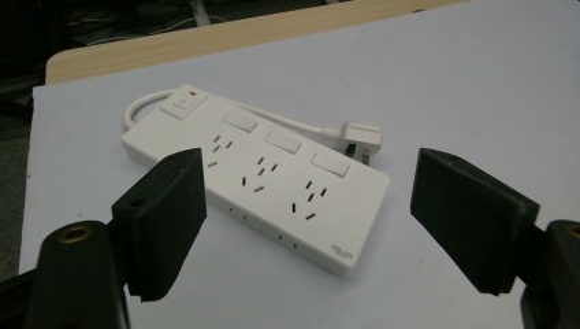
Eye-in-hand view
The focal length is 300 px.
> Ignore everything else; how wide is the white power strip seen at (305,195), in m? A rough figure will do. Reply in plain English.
Roughly 0.09 m.
